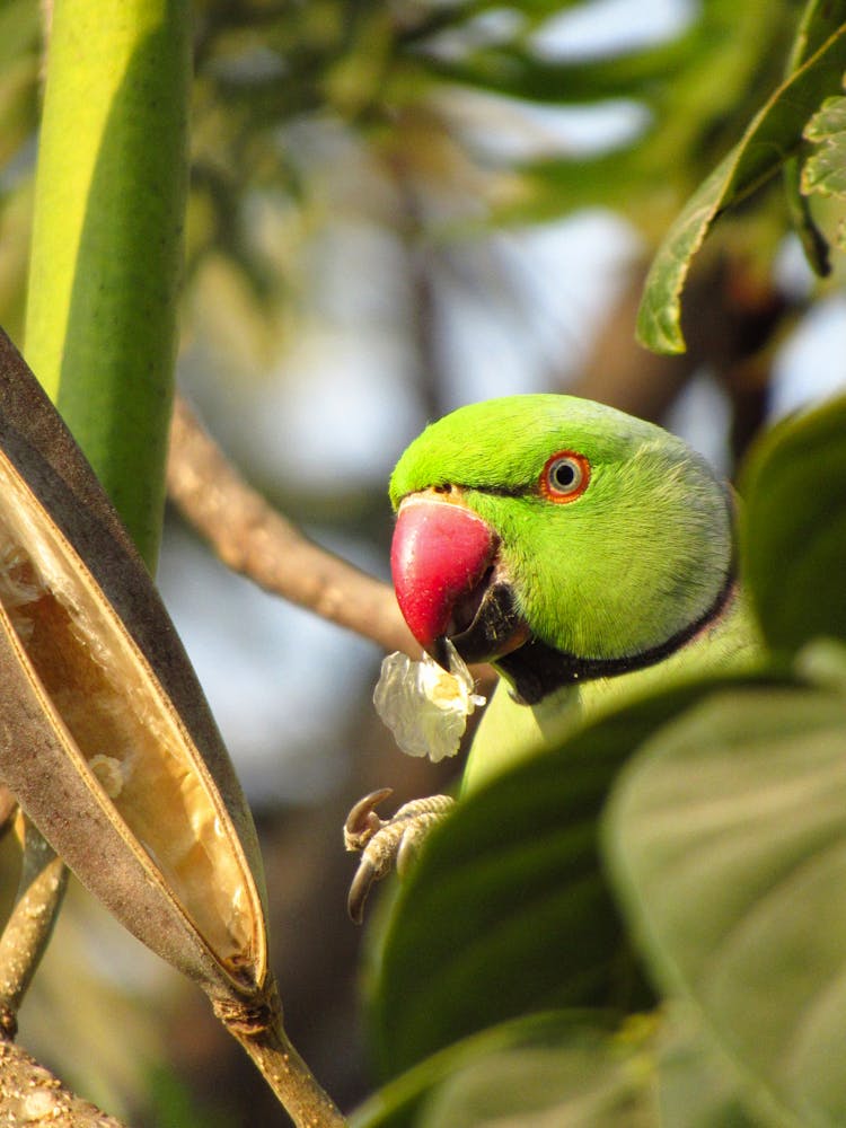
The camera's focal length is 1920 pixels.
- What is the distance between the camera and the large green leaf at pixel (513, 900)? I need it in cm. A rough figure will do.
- Around 21 centimeters.
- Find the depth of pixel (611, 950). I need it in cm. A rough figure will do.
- Around 22 centimeters.
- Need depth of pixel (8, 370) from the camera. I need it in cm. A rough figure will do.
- Around 26 centimeters.
